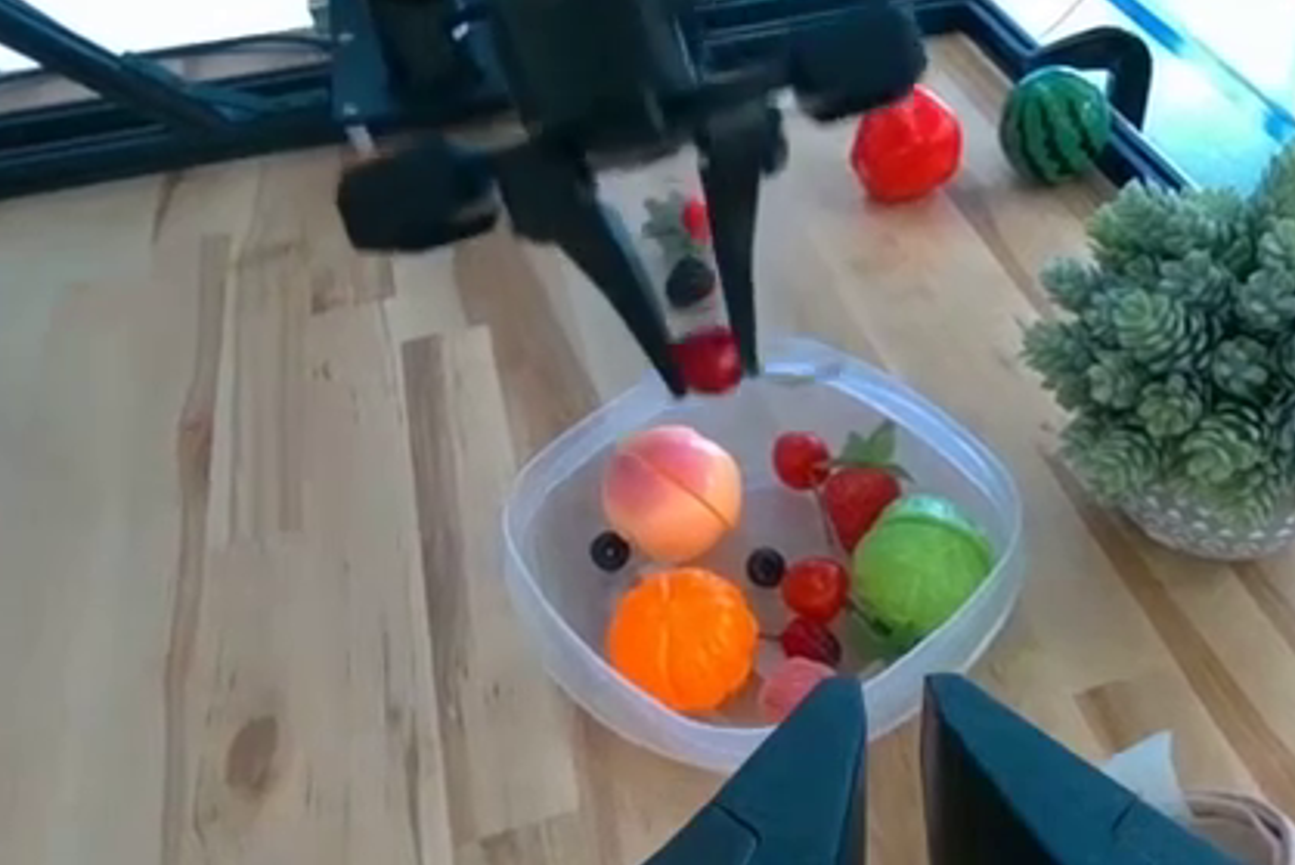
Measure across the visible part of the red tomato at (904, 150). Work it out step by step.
True span ≈ 6.9 cm
Opposite edges: (858, 178), (957, 120)
Apparent span = √((957 - 858)² + (178 - 120)²) = 115 px
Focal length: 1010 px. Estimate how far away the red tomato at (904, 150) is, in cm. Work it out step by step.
Depth = focal length · true span / apparent span = 1010 · 6.9 / 115 = 60.6 cm
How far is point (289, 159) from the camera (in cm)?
66.8
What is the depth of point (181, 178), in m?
0.655
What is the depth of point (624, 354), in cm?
52.8
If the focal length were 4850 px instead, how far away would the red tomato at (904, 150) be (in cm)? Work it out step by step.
Depth = focal length · true span / apparent span = 4850 · 6.9 / 115 = 291.0 cm
